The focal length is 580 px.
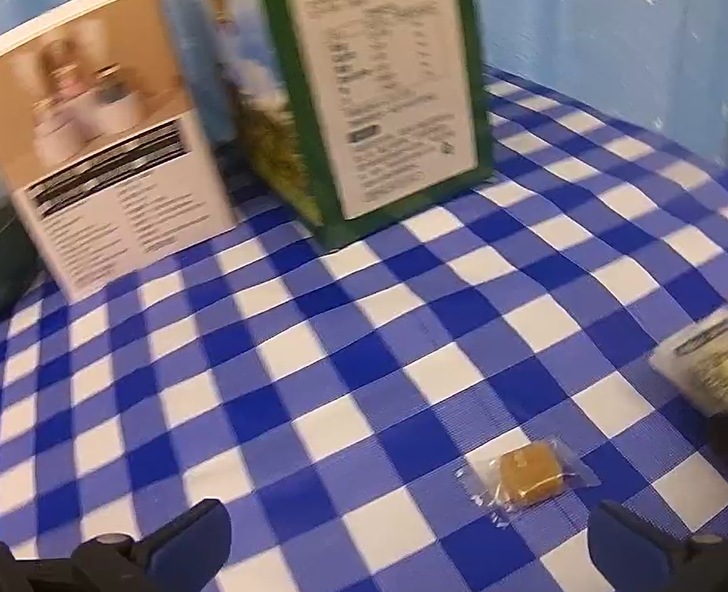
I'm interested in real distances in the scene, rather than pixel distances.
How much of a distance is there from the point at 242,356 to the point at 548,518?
172 millimetres

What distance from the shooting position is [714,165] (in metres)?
0.35

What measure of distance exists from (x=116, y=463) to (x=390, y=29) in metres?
0.26

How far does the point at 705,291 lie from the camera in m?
0.27

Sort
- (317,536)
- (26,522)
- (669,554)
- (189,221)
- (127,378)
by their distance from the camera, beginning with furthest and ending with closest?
(189,221) → (127,378) → (26,522) → (317,536) → (669,554)

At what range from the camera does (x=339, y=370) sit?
274mm

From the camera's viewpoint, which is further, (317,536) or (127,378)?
(127,378)

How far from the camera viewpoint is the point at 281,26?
265mm

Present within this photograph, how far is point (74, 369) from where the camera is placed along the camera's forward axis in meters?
0.32

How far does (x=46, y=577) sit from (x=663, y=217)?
349mm

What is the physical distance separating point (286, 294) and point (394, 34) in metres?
0.16

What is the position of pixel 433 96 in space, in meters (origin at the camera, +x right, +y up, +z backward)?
(0.039, 0.118, -0.325)

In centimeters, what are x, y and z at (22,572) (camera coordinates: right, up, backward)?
(-5.6, -4.2, -7.4)

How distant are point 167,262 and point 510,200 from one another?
9.09 inches

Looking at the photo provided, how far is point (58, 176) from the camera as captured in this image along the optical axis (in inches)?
13.08

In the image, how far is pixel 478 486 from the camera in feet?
0.70

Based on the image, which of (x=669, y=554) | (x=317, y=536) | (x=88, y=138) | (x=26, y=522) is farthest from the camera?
(x=88, y=138)

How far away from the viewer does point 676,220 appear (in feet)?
1.03

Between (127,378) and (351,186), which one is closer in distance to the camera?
(127,378)

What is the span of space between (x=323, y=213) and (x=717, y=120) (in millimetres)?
770

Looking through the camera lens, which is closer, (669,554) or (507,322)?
(669,554)

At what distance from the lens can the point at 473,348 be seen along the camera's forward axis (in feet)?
0.88

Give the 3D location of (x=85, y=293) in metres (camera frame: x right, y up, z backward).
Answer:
(-0.198, 0.006, -0.380)
